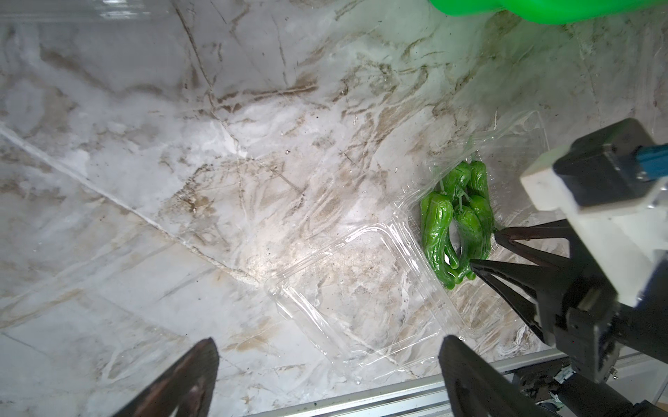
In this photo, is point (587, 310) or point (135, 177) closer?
point (587, 310)

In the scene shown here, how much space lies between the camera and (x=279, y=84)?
0.603 feet

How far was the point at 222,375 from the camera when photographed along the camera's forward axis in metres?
0.248

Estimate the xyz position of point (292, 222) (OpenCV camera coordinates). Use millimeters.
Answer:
(-35, 6, 217)

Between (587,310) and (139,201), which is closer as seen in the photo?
(587,310)

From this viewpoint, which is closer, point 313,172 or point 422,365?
point 313,172

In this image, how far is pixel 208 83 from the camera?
6.85 inches

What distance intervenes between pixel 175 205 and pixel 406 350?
29.6 centimetres

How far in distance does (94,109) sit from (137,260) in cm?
11.1

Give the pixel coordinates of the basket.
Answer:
(541, 7)

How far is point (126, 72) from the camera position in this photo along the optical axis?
0.162 m

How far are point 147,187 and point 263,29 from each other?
144 mm

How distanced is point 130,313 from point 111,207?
0.093 m

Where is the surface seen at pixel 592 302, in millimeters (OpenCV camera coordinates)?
(166, 51, 148)

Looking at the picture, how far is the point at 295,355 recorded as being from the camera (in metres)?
0.261

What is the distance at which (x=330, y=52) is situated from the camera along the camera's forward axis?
18.5cm

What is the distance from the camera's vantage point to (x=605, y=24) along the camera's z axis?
22.7 centimetres

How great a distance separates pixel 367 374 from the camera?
0.959 ft
